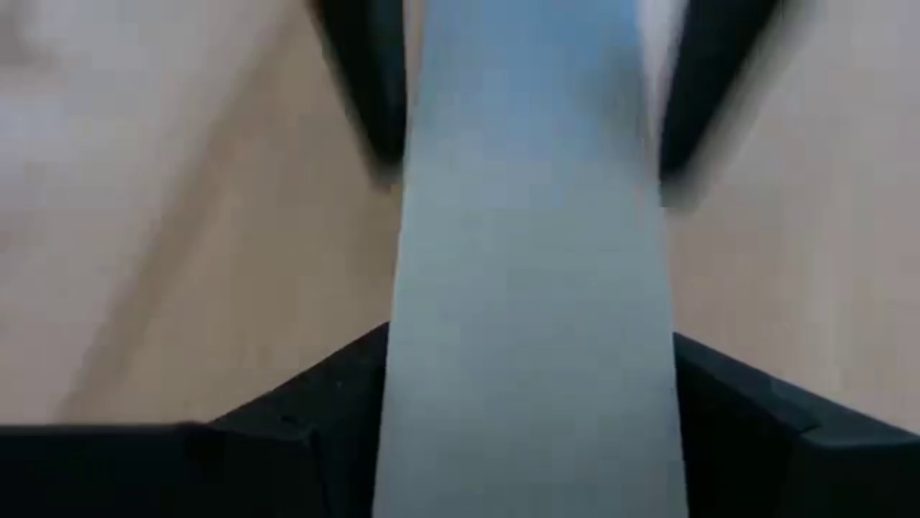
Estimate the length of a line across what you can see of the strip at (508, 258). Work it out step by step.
Physical size ≈ 4.9 cm
Endpoints: (398, 258), (666, 258)
Size in pixels = 666 - 398 = 268 px
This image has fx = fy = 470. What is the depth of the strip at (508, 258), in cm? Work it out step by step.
Distance from the camera = focal length · physical size / size in pixels = 470 · 4.9 / 268 = 8.6 cm
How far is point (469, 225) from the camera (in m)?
0.087
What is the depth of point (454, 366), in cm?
7.7
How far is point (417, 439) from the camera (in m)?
0.073
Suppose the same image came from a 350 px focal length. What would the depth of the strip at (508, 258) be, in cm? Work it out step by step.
Distance from the camera = focal length · physical size / size in pixels = 350 · 4.9 / 268 = 6.4 cm
